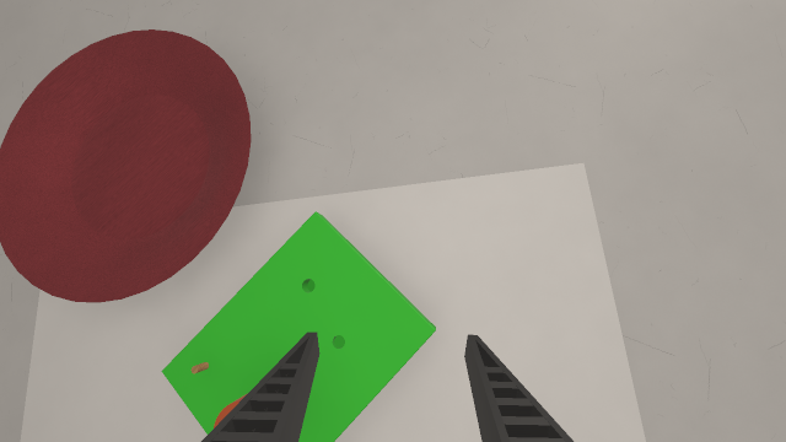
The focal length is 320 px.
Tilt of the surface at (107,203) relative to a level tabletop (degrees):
0
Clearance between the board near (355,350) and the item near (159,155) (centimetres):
3
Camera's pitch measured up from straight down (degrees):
13
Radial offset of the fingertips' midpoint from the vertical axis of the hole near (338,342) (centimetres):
4
